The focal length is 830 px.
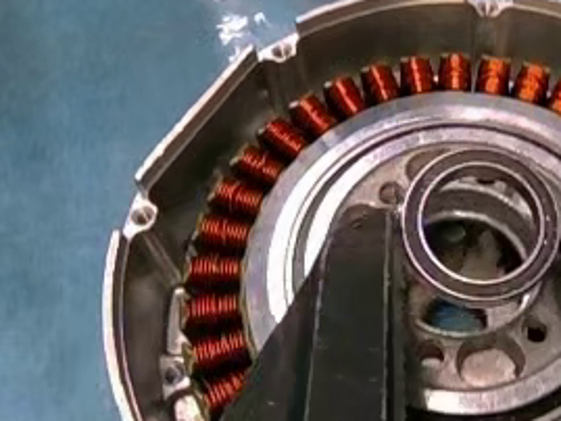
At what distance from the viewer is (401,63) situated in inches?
5.23

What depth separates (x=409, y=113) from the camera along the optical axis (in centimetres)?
12.5

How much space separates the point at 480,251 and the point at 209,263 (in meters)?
0.039

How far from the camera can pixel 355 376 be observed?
69mm

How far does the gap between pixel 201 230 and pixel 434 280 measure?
1.52 inches

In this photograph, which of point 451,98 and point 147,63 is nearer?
point 451,98

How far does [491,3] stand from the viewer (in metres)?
0.130

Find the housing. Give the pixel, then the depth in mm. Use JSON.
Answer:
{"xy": [449, 271], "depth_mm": 100}

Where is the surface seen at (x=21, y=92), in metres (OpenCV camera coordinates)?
(-0.053, -0.025, 0.177)

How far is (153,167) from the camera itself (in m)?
0.119

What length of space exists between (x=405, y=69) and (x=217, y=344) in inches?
2.06

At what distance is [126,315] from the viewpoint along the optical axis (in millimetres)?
114

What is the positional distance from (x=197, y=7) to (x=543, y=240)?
0.354 feet

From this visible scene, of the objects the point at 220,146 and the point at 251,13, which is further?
the point at 251,13

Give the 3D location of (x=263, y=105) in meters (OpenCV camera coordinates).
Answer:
(-0.002, -0.017, 0.132)

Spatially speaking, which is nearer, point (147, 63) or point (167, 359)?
point (167, 359)

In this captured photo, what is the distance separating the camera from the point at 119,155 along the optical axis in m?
0.166

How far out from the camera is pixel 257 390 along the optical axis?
0.233 ft
